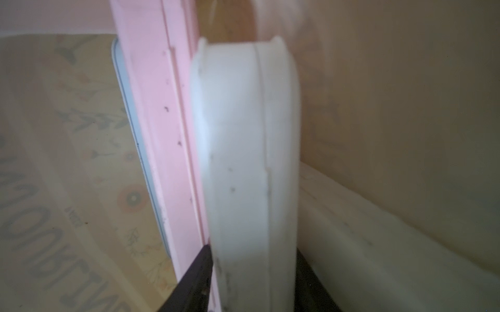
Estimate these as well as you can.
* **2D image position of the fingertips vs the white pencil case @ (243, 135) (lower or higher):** lower
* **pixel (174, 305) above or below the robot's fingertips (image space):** below
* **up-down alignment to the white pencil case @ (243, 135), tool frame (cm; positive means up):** +7.0
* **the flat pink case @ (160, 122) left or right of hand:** left
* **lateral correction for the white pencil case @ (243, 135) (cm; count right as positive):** -0.2
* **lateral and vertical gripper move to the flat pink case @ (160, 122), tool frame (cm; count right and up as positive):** [-3.9, +6.6]
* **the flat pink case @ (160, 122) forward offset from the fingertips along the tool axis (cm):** 1.0
